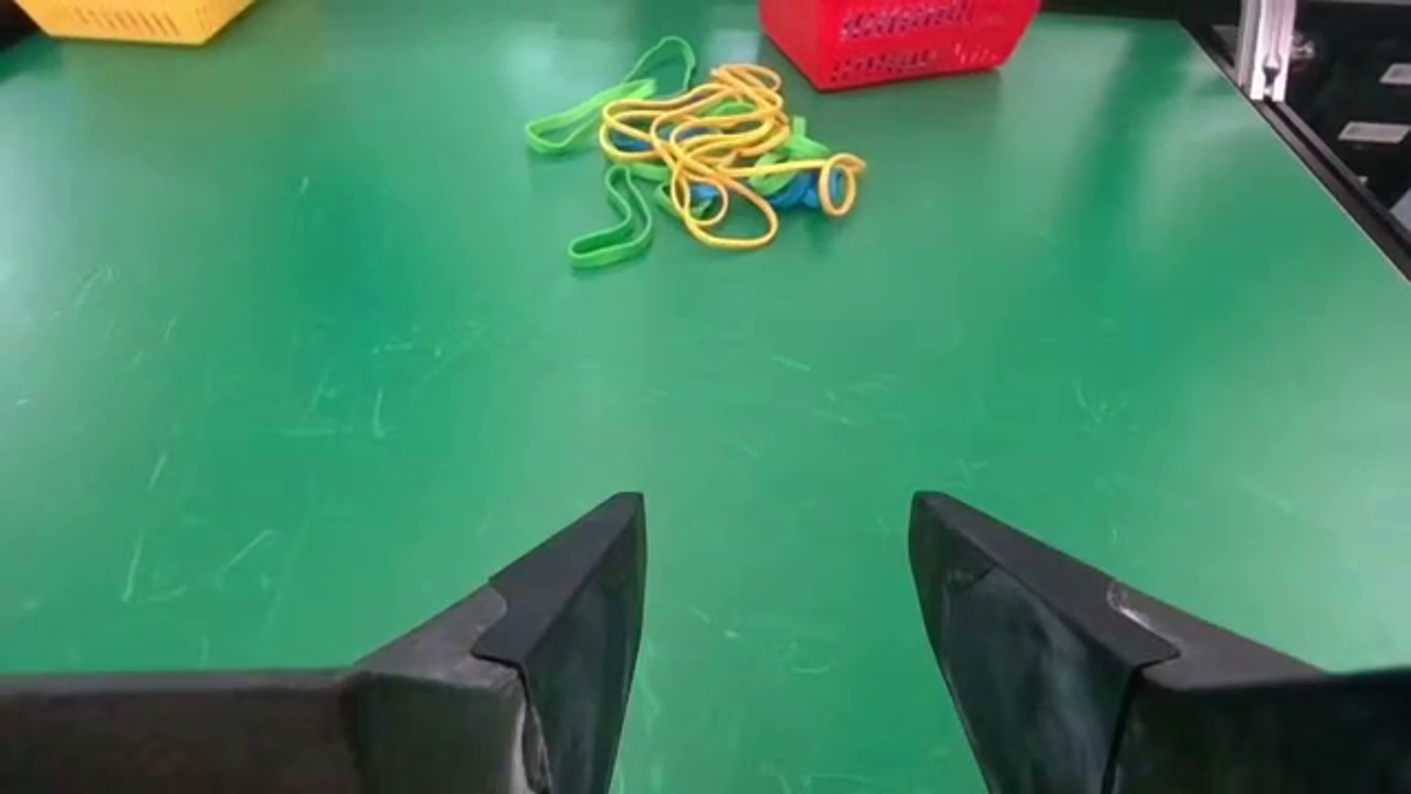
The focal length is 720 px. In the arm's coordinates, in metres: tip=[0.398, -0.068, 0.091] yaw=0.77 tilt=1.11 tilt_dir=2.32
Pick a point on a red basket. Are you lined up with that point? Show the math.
Red basket: pixel (860, 43)
Going straight down, the gripper lands at: (734, 735)
Error right in the image ≈ 0.069 m
Error up in the image ≈ 0.337 m
Image right, in the arm's axes = (cos(yaw), sin(yaw)) = (cos(0.77), sin(0.77)) = (0.718, 0.696)
Image up, in the arm's axes = (-sin(yaw), cos(yaw)) = (-0.696, 0.718)
Move = error right · image right + error up · image up = 0.069 · (0.718, 0.696) + 0.337 · (-0.696, 0.718) = (-0.185, 0.290) m
New position = tip + move = (0.398, -0.068) + (-0.185, 0.290) = (0.213, 0.222) m
Length of the move = √((-0.185)² + 0.290²) = 0.344 m
Lined up (within 0.02 m)? 0.344 ≥ 0.02, so no
